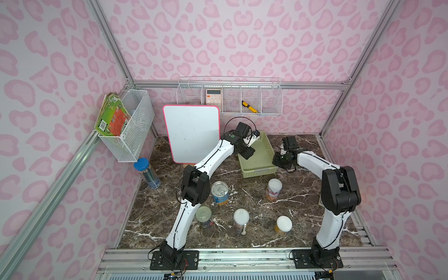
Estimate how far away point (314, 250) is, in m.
0.67
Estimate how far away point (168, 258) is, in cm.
64.5
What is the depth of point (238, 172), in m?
1.04
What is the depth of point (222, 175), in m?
1.03
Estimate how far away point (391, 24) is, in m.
0.74
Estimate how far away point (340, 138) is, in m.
1.10
